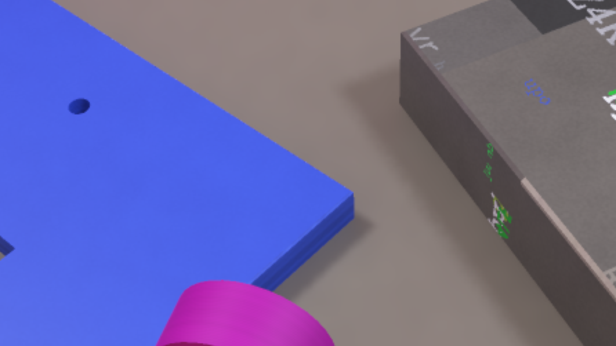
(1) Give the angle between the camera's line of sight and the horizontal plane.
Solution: 48°.
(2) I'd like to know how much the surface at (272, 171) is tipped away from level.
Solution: 0°.
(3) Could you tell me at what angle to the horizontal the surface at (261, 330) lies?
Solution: 19°.
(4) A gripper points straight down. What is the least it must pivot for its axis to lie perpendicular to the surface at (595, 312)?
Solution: 90°.
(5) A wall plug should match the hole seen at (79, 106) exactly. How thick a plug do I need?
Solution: 0.5 centimetres.
